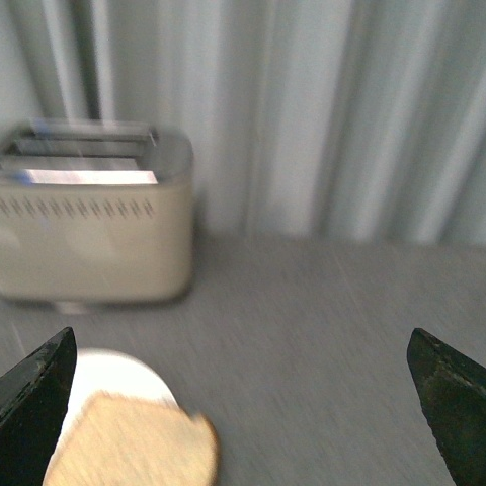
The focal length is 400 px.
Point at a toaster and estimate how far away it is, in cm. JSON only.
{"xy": [80, 212], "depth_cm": 40.8}
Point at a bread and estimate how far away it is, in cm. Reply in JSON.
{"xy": [125, 440], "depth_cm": 33.8}
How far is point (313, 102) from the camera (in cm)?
54.0
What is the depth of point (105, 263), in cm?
44.7
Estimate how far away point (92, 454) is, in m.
0.332
